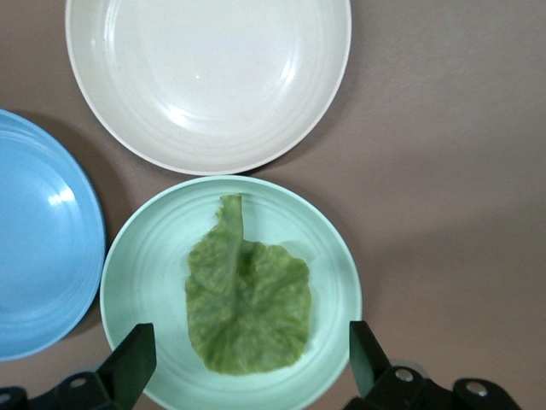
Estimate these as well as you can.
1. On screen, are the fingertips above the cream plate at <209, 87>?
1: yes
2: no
2
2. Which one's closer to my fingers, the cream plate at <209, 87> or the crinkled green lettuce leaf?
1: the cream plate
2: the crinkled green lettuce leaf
2
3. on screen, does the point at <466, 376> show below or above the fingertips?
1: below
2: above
1
